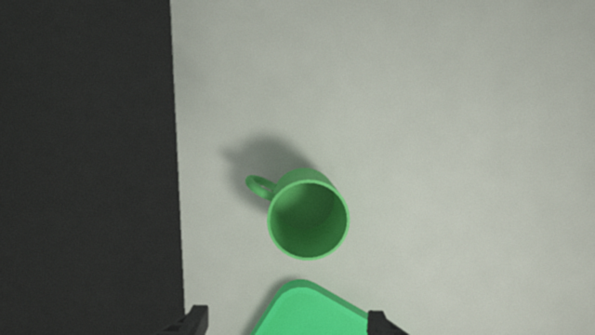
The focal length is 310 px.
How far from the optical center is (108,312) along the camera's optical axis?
4.060 ft

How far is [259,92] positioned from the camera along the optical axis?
1.308ft

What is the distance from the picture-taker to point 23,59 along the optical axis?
1110 mm

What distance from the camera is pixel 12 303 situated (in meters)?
1.222

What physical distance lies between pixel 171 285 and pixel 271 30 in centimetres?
115.5

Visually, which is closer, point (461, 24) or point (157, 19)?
point (461, 24)

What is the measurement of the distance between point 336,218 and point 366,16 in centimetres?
25.6

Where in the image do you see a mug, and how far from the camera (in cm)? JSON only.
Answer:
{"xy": [303, 213], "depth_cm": 41.6}

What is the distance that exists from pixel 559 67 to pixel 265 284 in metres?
0.486

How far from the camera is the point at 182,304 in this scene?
1.242 m

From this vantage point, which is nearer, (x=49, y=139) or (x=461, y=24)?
(x=461, y=24)

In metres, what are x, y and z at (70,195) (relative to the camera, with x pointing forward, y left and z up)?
(1.175, 0.862, -0.107)

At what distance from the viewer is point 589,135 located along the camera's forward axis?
0.418 meters

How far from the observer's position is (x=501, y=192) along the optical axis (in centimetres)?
42.4

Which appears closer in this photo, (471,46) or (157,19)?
(471,46)

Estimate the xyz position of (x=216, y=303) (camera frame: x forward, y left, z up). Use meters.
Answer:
(0.433, 0.114, -0.190)

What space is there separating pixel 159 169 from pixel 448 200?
3.430 feet

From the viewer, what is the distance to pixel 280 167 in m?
0.411
